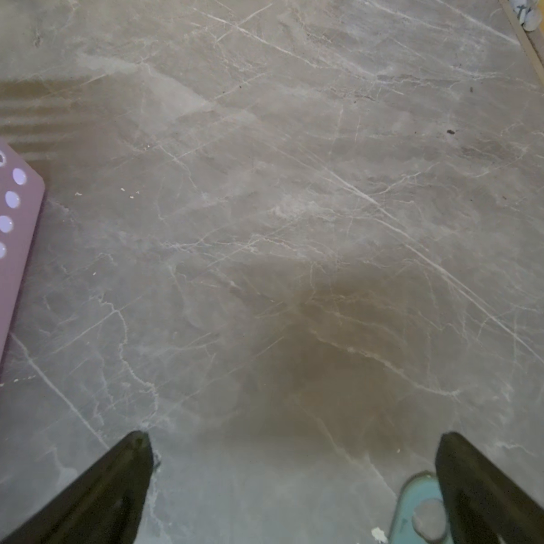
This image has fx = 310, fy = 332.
The side of the gripper that the blue brush @ column 411, row 498 is on is the right.
Along the gripper's pointing direction, the blue brush @ column 411, row 498 lies ahead of the fingertips by 2.6 cm.
